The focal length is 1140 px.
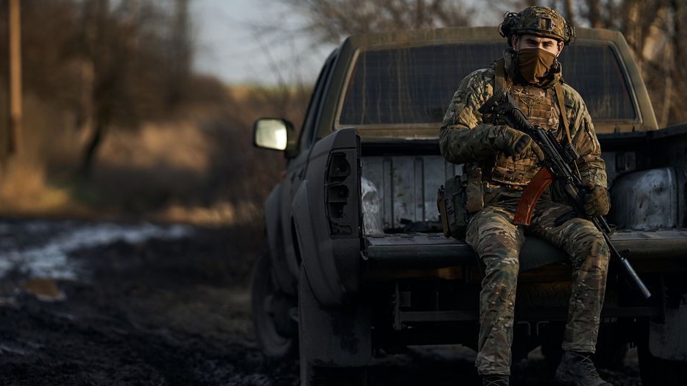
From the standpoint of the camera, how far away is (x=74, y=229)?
61.5 feet

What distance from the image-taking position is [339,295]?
455cm

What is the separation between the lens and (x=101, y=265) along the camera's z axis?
12.7m

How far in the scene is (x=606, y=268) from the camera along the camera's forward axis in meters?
4.48

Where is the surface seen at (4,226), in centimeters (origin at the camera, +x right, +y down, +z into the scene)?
(-535, 53, 1820)

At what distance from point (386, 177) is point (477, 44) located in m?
0.96

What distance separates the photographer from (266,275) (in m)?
7.08

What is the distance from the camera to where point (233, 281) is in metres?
11.5

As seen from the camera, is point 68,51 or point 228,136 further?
point 68,51

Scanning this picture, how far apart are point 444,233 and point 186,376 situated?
2019 mm

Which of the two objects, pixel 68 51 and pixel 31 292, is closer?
pixel 31 292

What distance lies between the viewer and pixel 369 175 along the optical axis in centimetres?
550

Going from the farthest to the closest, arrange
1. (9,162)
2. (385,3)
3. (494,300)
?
(9,162) → (385,3) → (494,300)

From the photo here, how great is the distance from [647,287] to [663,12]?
6.99 m

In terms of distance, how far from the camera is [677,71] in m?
9.71

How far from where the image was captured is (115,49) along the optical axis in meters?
38.7

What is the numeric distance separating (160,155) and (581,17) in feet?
98.3

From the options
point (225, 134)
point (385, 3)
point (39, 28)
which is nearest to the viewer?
point (385, 3)

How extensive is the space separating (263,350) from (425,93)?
201 centimetres

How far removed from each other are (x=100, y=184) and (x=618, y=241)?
3060cm

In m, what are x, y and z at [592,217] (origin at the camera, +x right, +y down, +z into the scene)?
(1.03, 0.10, 4.72)

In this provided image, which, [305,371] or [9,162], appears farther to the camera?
[9,162]

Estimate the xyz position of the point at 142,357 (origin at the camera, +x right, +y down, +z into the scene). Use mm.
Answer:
(-1178, 964, 6741)
